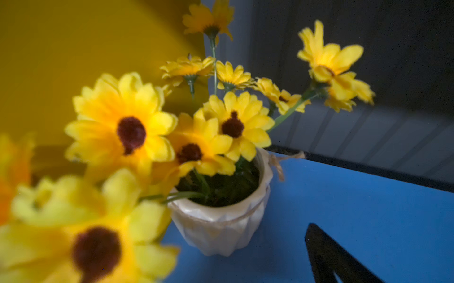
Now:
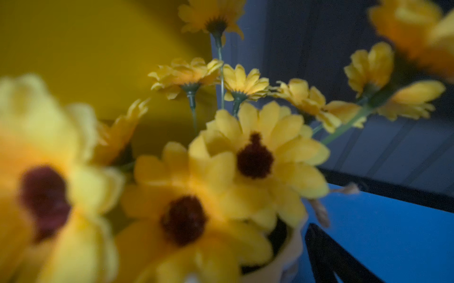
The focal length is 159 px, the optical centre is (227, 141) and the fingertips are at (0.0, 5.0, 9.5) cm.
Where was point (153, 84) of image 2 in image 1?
[163, 74]
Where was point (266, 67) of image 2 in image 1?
[250, 63]
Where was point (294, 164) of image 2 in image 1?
[254, 129]
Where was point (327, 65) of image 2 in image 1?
[301, 63]
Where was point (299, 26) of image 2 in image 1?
[279, 27]
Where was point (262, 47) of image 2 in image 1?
[248, 45]
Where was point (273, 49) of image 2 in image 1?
[258, 47]
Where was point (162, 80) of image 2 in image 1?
[170, 72]
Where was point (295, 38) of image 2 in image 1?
[276, 38]
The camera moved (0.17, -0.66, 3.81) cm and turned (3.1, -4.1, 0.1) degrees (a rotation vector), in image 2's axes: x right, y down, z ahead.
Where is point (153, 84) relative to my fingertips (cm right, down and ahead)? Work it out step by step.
In image 1: (163, 74)
Lens distortion: small
Without the rotation = (163, 74) rotated by (-3.1, 4.1, -0.1) degrees = (177, 86)
Parallax in x = 177 - 153 = 24 px
Pixels from centre = 177 - 227 = -50 px
Depth = (focal length * move right - pixels from centre * move ahead) / parallax = (159 * 0.17 - (-50) * 3.81) / 24 = (27.03 - (-190.5)) / 24 = 217.53 / 24 = 9.1 cm
Right of the camera = (x - centre x) * depth / focal length = (153 - 227) * 9.1 / 159 = -4.2 cm
Down from the camera = (y - centre y) * depth / focal length = (84 - 141) * 9.1 / 159 = -3.3 cm
Offset = (right, down, depth) - fingertips = (-4.2, -3.3, 9.1) - (0.0, 5.0, 9.5) = (-4.2, -8.3, -0.4) cm
Between the fingers? no
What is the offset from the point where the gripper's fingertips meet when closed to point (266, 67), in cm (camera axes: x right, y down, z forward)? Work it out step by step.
In image 1: (250, 63)
Lens distortion: small
Without the rotation = (250, 63) rotated by (-3.1, 4.1, -0.1) degrees = (261, 72)
Parallax in x = 261 - 266 = -5 px, too small to triangulate
Depth by eye ≈ 26.3 cm
Right of the camera ≈ 6.5 cm
Down from the camera ≈ -11.4 cm
Offset = (right, down, depth) - fingertips = (6.5, -11.4, 26.3) - (0.0, 5.0, 9.5) = (6.5, -16.4, 16.8) cm
Between the fingers? no
